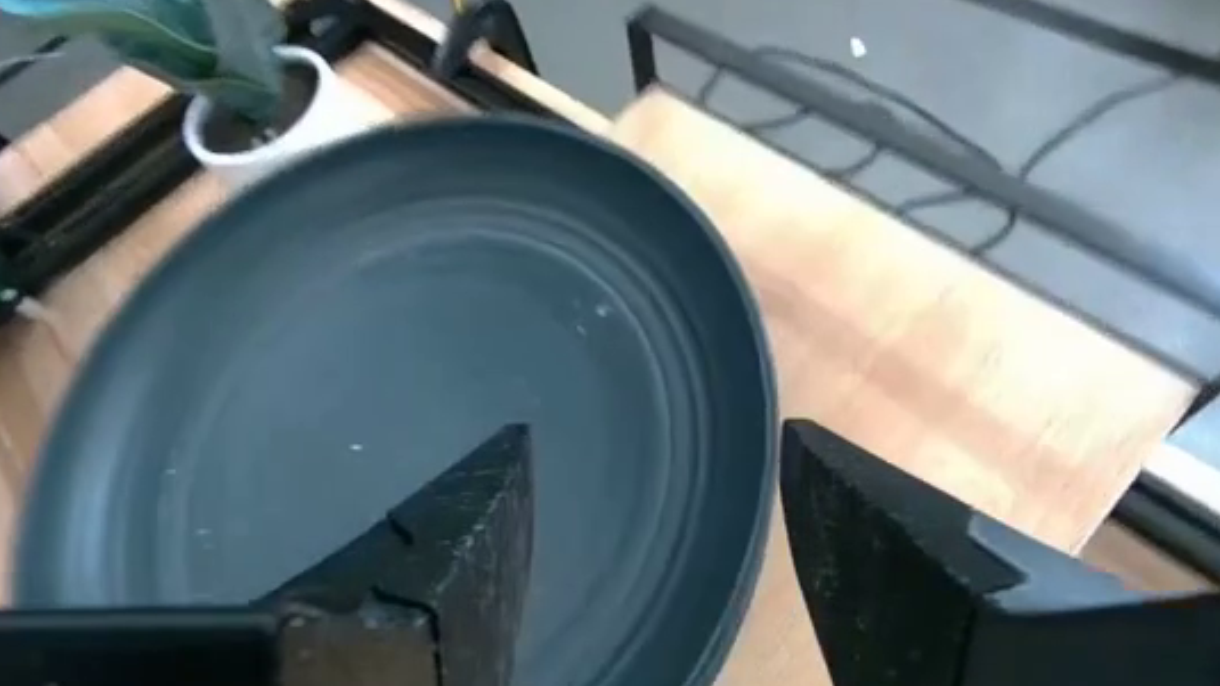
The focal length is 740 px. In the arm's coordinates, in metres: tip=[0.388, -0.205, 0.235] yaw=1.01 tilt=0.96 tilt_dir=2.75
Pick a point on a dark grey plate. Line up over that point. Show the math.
Dark grey plate: at (464, 281)
Spot straight below the gripper: (715, 583)
Gap right in the picture ≈ -0.068 m
Gap up in the picture ≈ 0.094 m
Picture right, in the arm's axes = (cos(yaw), sin(yaw)) = (cos(1.01), sin(1.01)) = (0.532, 0.847)
Picture up, in the arm's axes = (-sin(yaw), cos(yaw)) = (-0.847, 0.532)
Move = gap right * picture right + gap up * picture up = -0.068 * (0.532, 0.847) + 0.094 * (-0.847, 0.532) = (-0.116, -0.008) m
Goal = tip + move = (0.388, -0.205) + (-0.116, -0.008) = (0.272, -0.213) m
Length of the move = sqrt((-0.116)^2 + (-0.008)^2) = 0.116 m
Lined up already (within 0.02 m)? 0.116 >= 0.02, so no
